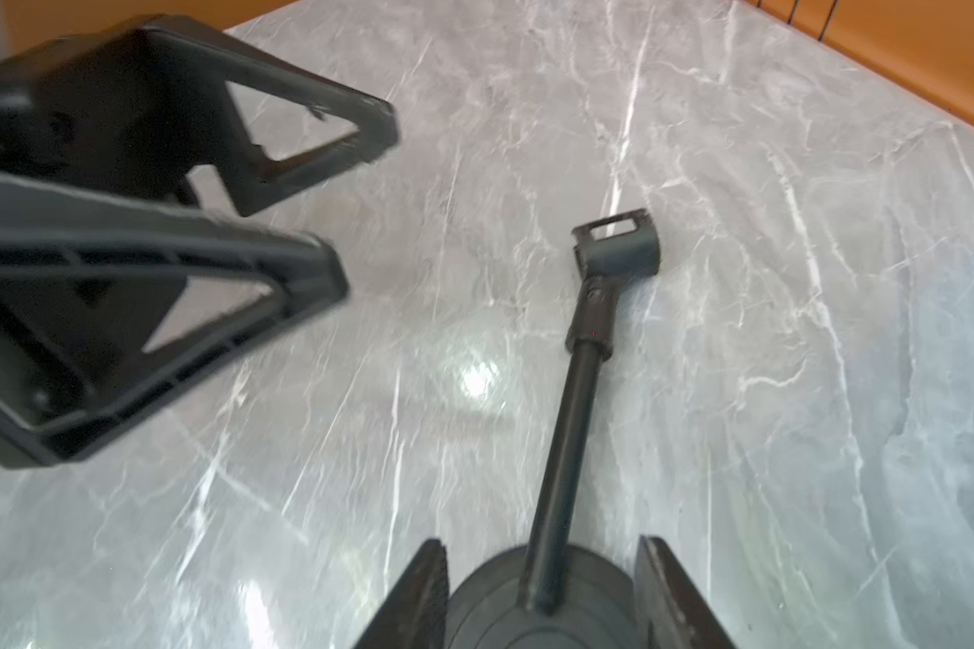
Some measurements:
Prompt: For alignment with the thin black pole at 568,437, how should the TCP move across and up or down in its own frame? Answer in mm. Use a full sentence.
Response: In the end effector's frame, pointing the fingers straight at the thin black pole at 568,437 calls for a shift of 10 millimetres right and 66 millimetres down.

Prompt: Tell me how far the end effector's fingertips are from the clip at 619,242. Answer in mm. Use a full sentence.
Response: Right now, the clip at 619,242 is 198 millimetres from the gripper tips.

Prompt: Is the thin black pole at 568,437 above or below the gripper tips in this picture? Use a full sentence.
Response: In the picture, the thin black pole at 568,437 is above the gripper tips.

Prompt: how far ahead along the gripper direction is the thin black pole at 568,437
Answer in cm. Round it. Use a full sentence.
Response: The along-axis distance from the fingertips to the thin black pole at 568,437 works out to 11 centimetres.

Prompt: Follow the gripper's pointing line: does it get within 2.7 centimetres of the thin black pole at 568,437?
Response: no

